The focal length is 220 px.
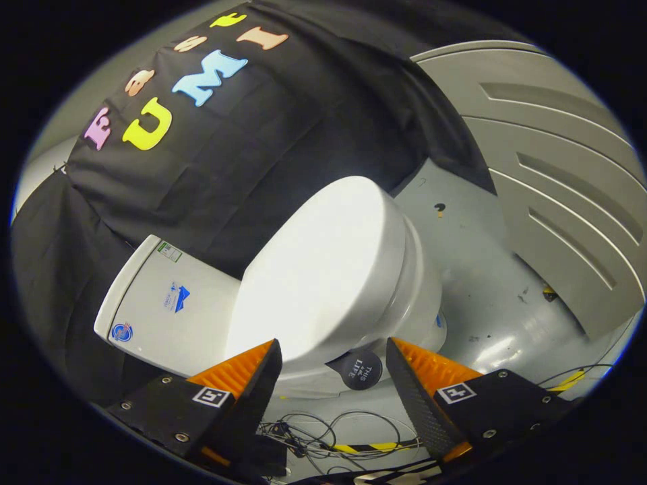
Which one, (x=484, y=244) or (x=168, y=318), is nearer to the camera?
(x=168, y=318)

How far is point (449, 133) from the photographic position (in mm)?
726

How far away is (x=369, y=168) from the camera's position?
3.540 feet

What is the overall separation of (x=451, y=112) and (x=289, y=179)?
83.1 cm

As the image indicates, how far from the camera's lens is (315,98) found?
0.859 metres

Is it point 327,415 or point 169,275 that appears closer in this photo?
point 169,275

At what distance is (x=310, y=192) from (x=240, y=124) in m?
0.541

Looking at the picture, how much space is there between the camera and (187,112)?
771 mm

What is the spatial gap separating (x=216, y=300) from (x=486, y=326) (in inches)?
27.45

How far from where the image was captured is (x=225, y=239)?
1089 millimetres

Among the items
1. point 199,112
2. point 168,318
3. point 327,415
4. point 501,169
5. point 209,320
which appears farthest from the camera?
point 199,112

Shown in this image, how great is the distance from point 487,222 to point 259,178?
99.6cm

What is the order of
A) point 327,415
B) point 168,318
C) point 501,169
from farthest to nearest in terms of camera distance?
point 327,415, point 168,318, point 501,169

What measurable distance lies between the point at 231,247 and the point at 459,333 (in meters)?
1.103

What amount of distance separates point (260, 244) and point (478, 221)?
3.332ft

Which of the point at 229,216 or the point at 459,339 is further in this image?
the point at 229,216

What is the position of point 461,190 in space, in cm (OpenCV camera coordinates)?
(56.0, -25.4, 75.9)

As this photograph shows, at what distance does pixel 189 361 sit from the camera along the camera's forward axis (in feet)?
1.083

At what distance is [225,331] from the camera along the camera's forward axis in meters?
0.431

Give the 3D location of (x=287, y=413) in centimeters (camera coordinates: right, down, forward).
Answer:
(-15.6, 75.4, 59.3)

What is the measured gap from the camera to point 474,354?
394mm

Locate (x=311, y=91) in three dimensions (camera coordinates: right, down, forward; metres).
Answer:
(-0.076, -0.847, 0.839)

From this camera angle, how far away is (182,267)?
0.480 m
